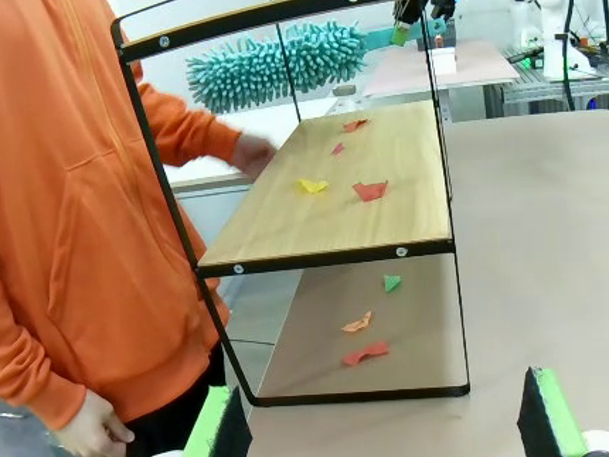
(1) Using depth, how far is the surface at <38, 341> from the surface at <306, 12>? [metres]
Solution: 0.498 m.
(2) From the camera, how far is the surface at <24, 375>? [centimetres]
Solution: 50.9 cm.
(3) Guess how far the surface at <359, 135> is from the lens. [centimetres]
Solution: 61.2 cm.
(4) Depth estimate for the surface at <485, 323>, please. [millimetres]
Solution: 500 mm.
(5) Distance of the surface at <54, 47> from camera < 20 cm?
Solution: Nope.
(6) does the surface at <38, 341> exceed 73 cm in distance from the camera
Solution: Nope.
